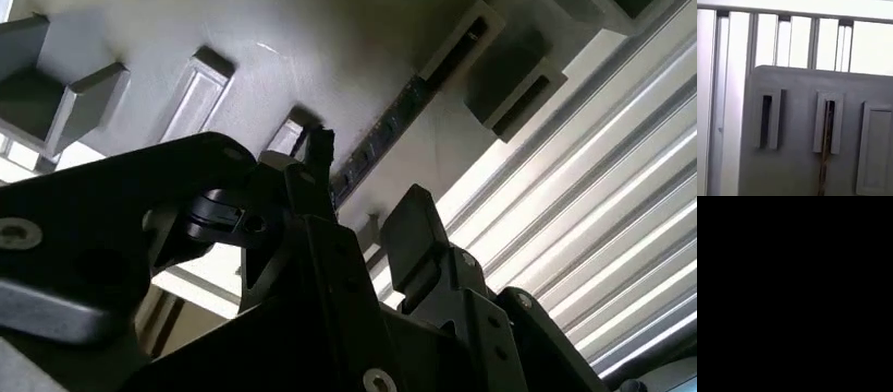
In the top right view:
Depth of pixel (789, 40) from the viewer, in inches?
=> 8.8
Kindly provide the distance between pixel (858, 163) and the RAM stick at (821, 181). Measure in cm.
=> 2.6
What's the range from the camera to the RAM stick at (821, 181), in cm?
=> 20.8
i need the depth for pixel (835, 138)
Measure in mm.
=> 193
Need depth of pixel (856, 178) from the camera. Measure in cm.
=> 20.8
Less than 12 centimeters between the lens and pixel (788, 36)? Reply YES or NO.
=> NO
